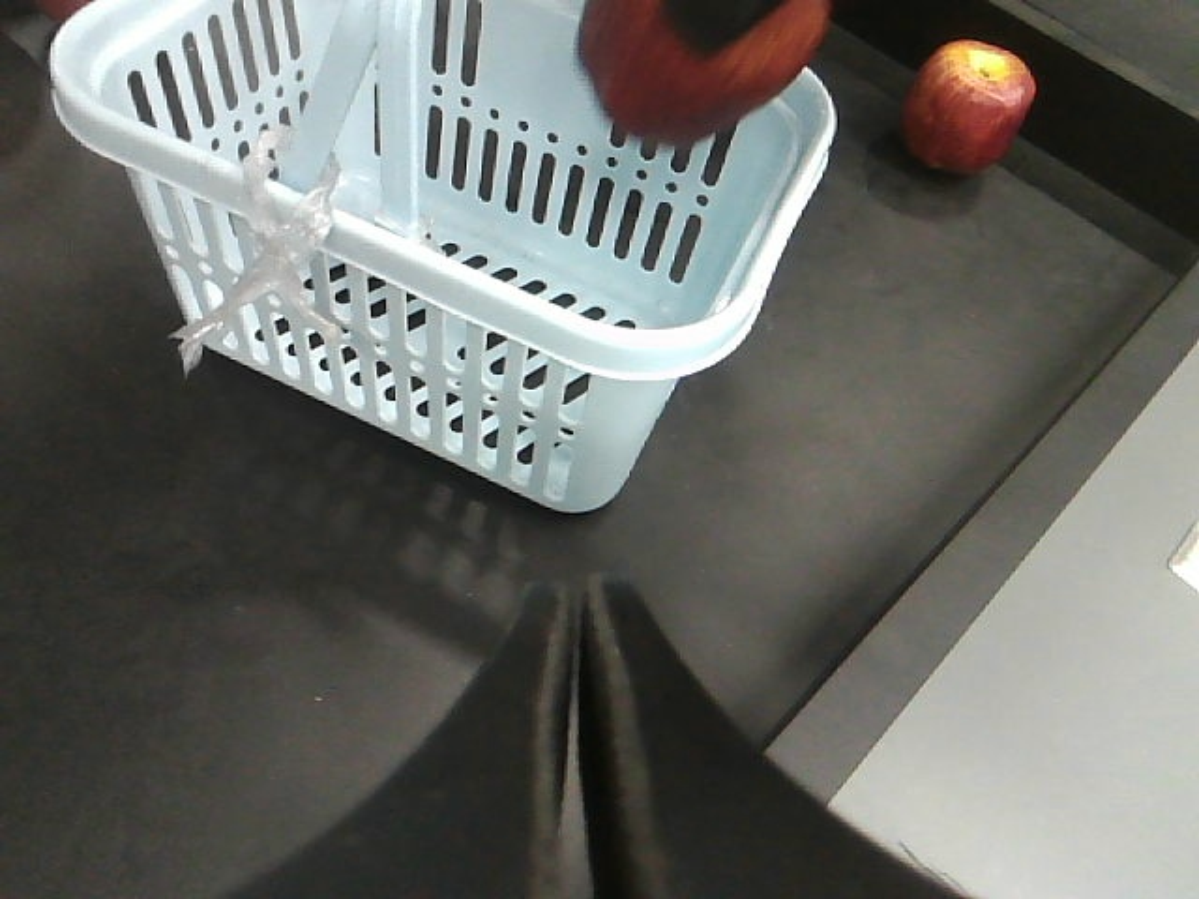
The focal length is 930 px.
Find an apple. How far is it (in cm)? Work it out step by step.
Position in the image: (967, 102)
Edge pixels: (915, 81), (1015, 132)
Size in pixels = sqrt((1015 - 915)^2 + (132 - 81)^2) = 112 px
Real size: about 7.0 cm
Distance = focal length * real size / size in pixels = 930 * 7.0 / 112 = 58.1 cm
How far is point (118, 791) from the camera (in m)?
0.331
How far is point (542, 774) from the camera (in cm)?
7.5
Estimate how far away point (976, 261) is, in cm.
57.3
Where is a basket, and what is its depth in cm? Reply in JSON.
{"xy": [527, 266], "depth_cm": 50.9}
